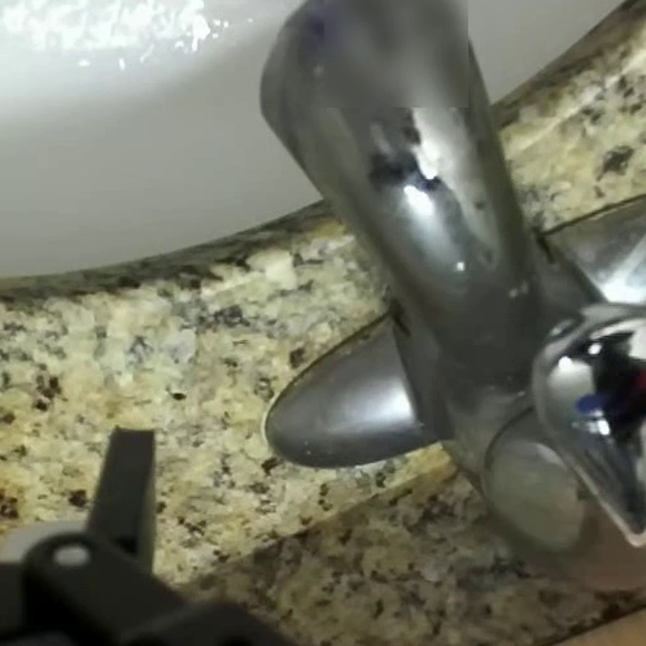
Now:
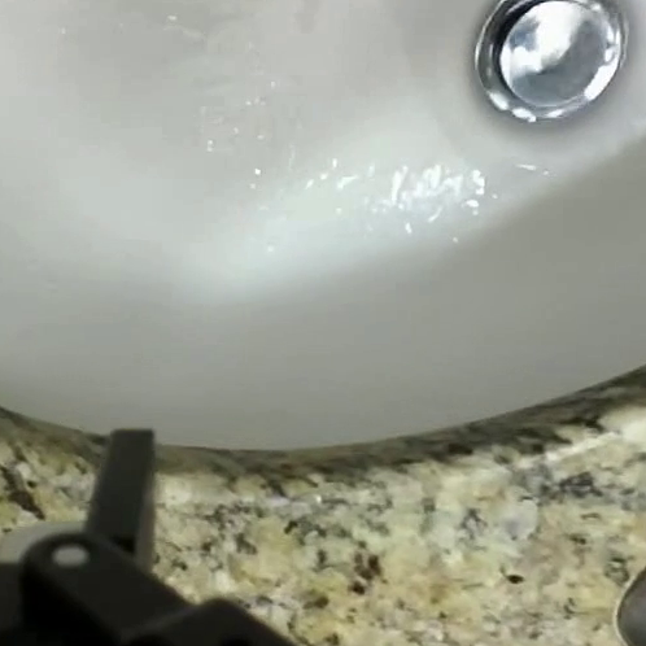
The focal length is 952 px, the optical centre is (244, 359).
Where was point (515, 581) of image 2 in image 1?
[179, 398]
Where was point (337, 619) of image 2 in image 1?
[24, 432]
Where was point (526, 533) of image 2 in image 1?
[186, 357]
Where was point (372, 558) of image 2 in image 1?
[53, 379]
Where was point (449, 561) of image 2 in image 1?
[121, 381]
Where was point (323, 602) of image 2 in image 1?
[10, 418]
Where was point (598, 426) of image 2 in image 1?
[246, 265]
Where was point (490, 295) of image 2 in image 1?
[161, 143]
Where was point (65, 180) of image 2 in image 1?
out of view
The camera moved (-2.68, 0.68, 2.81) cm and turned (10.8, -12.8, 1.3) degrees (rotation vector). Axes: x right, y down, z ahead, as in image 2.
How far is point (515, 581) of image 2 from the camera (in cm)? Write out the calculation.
In image 1: (179, 398)
Lens distortion: small
Corrected for the turn = (179, 398) rotated by (-10.8, 12.8, -1.3) degrees = (398, 582)
Disparity in x = 398 - 515 = -117 px
Pixels from centre = 398 - 244 = 154 px
Depth = (focal length * move right - pixels from centre * move ahead) / disparity = (952 * (-2.68) - 154 * 2.81) / (-117) = (-2551.36 - 432.74) / (-117) = -2984.1 / (-117) = 25.5 cm
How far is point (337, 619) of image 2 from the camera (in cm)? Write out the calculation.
In image 1: (24, 432)
Lens distortion: small
Corrected for the turn = (24, 432) rotated by (-10.8, 12.8, -1.3) degrees = (241, 616)
Disparity in x = 241 - 337 = -96 px
Pixels from centre = 241 - 244 = -3 px
Depth = (focal length * move right - pixels from centre * move ahead) / disparity = (952 * (-2.68) - (-3) * 2.81) / (-96) = (-2551.36 - (-8.43)) / (-96) = -2542.93 / (-96) = 26.5 cm
